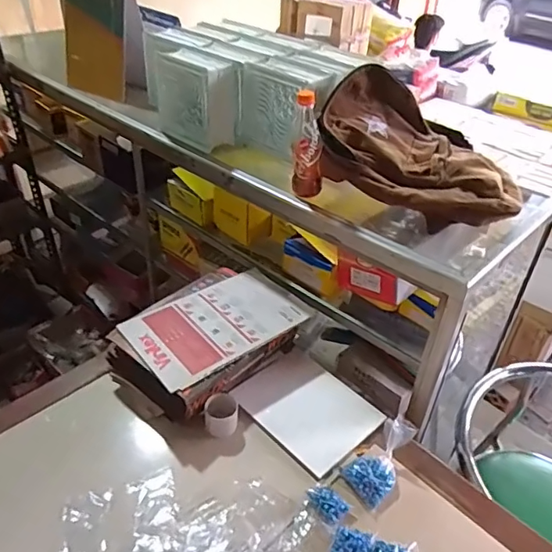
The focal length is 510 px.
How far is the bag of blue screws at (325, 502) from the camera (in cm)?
84.1
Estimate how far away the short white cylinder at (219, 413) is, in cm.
94.8
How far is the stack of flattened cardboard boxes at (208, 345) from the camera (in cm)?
106.2
